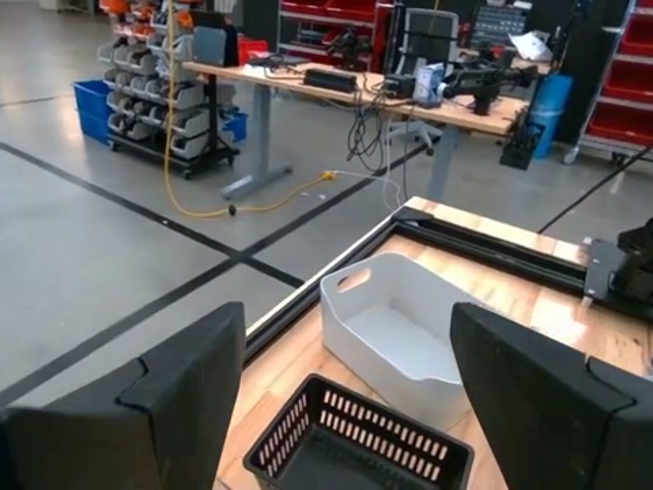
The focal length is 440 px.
Input: i need the depth for the black basket seen at (357, 443)
I need it in m.
Output: 0.41
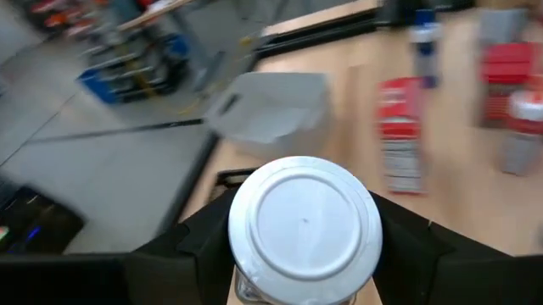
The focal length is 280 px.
Input: i need the depth for the point at (112, 119)
I need it in m.
Output: 3.09
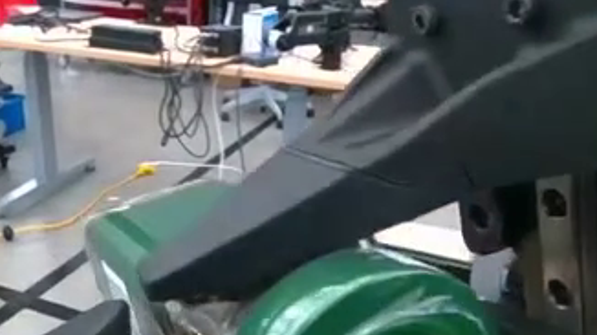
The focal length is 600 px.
Input: i need the depth for the point at (499, 319)
I need it in m.
Output: 0.10
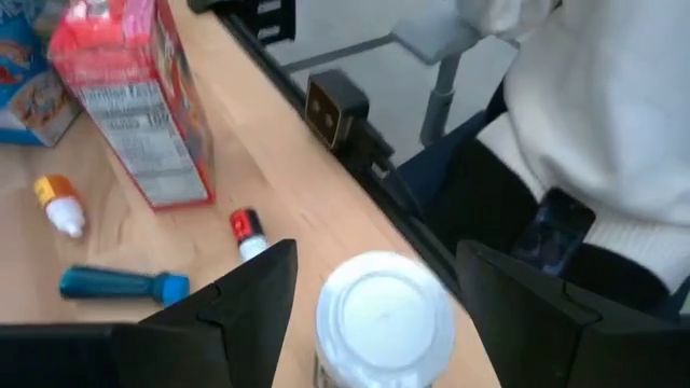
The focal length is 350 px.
Input: i need the depth for the red box seen at (135, 102)
I need it in m.
Output: 0.17
